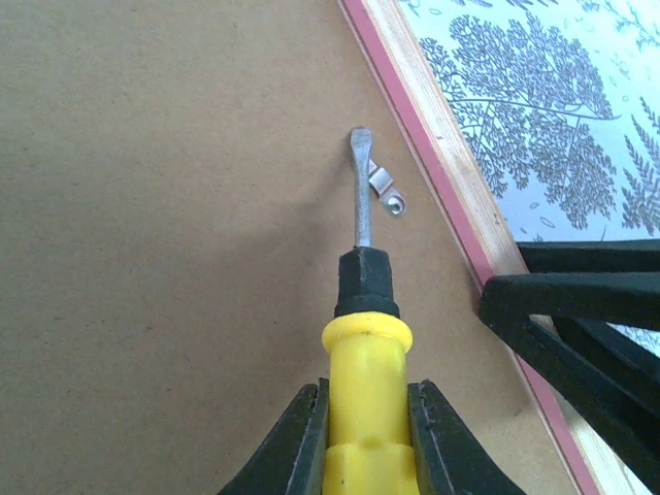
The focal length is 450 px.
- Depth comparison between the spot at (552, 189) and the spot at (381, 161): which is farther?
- The spot at (552, 189)
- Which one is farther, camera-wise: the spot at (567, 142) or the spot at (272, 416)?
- The spot at (567, 142)
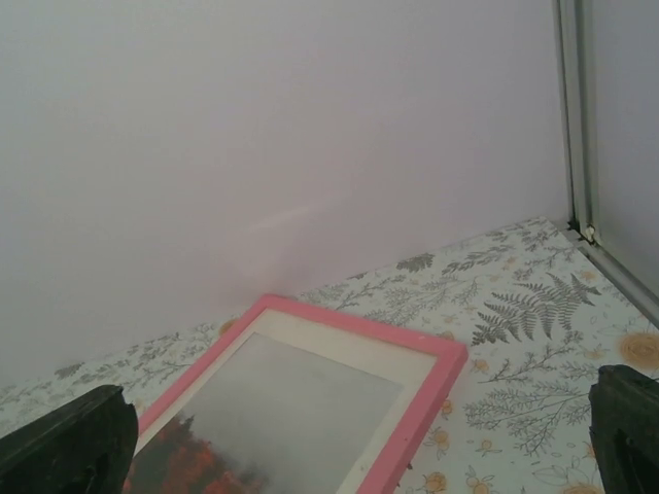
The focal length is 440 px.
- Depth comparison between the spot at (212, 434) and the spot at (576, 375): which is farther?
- The spot at (212, 434)
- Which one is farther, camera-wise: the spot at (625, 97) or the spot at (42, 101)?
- The spot at (42, 101)
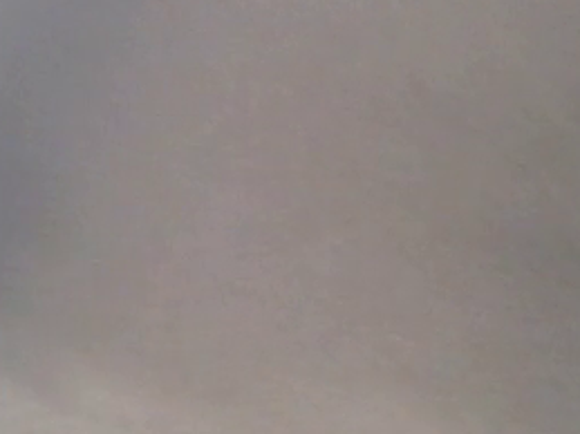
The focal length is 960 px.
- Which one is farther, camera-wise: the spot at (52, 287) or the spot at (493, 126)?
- The spot at (52, 287)
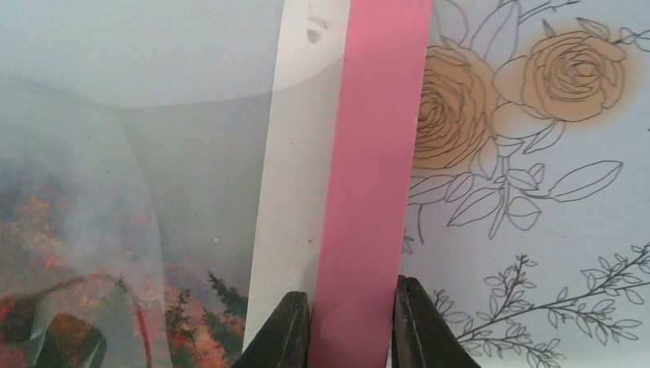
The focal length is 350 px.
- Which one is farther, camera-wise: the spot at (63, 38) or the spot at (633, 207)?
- The spot at (63, 38)
